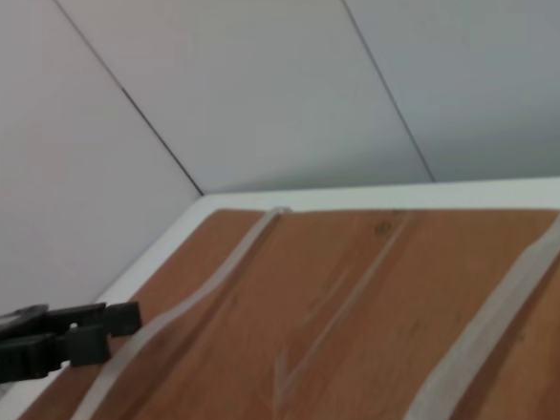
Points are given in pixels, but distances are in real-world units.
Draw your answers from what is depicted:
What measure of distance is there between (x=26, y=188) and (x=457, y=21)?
61.7 centimetres

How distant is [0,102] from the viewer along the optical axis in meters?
0.816

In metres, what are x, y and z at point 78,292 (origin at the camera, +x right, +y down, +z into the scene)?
(-0.303, 0.125, 0.884)

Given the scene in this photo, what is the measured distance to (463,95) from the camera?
23.85 inches

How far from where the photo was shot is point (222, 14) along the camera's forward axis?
72.2cm

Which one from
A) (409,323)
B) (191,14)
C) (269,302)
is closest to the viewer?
(409,323)

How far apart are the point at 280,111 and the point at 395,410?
19.75 inches

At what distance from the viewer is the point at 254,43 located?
723mm

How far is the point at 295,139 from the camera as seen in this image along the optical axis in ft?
2.603

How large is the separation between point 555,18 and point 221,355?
41.1 centimetres

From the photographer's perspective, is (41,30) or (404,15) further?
(41,30)

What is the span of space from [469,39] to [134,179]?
0.575m

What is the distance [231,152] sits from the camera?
88.8 centimetres

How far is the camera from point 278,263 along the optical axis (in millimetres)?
574

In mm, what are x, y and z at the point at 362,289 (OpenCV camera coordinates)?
(67, 64, 465)

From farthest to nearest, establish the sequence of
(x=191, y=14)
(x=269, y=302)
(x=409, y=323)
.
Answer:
(x=191, y=14)
(x=269, y=302)
(x=409, y=323)

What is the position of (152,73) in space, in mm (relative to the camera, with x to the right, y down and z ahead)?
(-189, -204, 869)

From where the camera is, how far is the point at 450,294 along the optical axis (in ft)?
1.319

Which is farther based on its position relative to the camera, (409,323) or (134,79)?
(134,79)

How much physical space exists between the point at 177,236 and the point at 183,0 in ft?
1.165

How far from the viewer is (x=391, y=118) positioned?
0.684 metres

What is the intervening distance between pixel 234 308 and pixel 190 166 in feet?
1.533

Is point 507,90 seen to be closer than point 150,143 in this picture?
Yes
